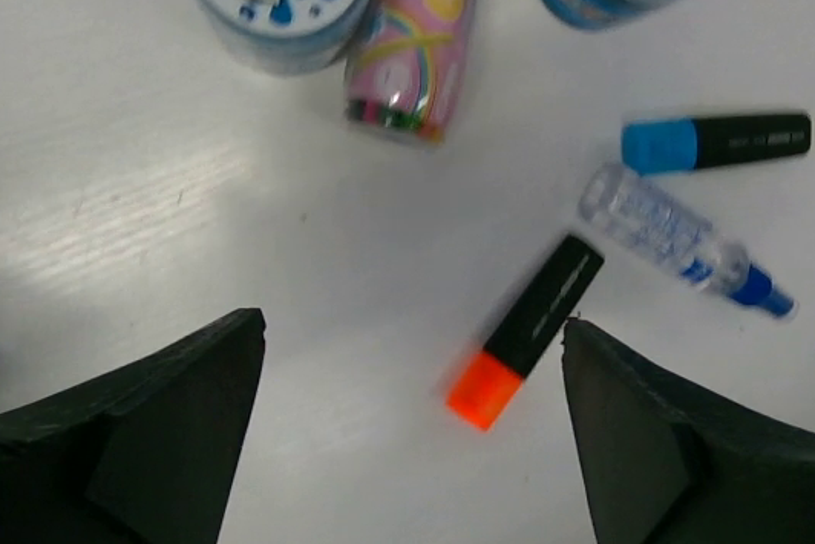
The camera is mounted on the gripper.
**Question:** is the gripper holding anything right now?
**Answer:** no, it's empty

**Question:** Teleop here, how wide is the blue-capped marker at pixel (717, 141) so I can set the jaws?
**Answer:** approximately 2.5cm

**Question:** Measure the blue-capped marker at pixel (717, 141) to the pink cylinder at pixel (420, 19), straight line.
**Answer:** approximately 16.1cm

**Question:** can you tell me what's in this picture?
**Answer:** a white surface with two highlighters, a small clear bottle with a blue tip, and a few colorful containers near the top, seen between two dark gripper fingers.

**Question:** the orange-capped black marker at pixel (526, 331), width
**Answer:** approximately 2.4cm

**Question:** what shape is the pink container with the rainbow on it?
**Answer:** it's shaped like a cylinder.

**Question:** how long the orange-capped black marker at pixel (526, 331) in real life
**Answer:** approximately 10.2cm

